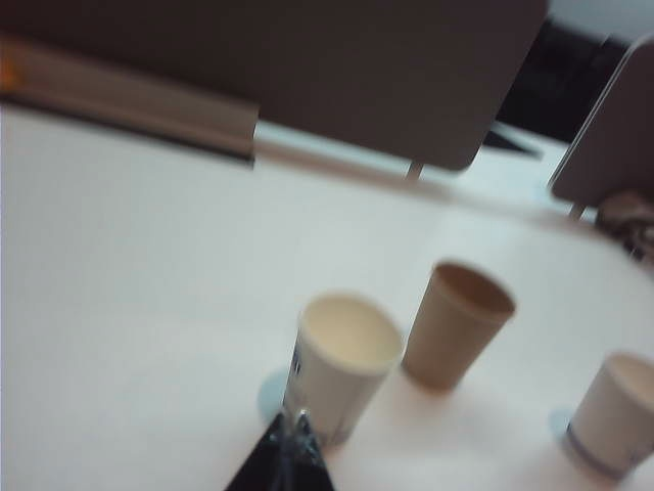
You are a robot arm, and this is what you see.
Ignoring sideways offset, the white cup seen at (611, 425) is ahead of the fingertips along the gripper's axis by 19 cm.
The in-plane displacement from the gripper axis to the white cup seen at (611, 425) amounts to 22 cm right and 22 cm down.
